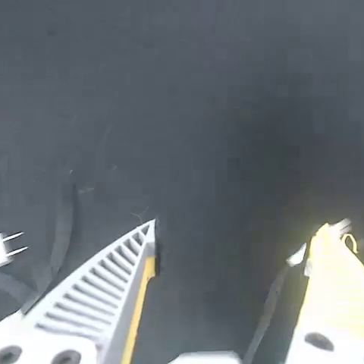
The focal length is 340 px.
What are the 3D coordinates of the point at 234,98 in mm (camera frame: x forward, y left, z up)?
(322, -50, 78)

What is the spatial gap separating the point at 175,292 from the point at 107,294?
8.50 inches

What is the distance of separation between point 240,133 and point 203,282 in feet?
0.451

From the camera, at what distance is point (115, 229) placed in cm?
30.0

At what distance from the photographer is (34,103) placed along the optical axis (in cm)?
31.5

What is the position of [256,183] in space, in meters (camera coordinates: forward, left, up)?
(0.311, -0.068, -0.001)

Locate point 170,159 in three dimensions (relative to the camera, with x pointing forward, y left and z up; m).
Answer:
(0.311, 0.010, 0.020)

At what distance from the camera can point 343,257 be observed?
0.100 metres

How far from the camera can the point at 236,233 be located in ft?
0.995

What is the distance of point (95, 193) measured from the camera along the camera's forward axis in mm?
304

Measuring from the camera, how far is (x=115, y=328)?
0.080 m

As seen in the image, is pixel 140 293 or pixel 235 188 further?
pixel 235 188

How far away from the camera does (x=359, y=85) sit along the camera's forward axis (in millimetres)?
329

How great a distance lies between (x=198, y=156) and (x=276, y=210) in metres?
0.085

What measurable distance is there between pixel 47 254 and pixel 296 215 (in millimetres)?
218

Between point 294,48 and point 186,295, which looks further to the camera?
point 294,48

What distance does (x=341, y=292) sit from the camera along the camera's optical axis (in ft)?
0.282

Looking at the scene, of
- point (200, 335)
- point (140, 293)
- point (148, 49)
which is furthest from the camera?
point (148, 49)

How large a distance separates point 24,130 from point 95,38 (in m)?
0.108

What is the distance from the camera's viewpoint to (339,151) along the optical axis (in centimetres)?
31.8

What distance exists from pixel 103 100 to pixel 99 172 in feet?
0.217

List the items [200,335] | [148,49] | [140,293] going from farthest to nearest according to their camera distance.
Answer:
[148,49]
[200,335]
[140,293]

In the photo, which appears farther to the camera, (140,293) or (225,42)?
(225,42)
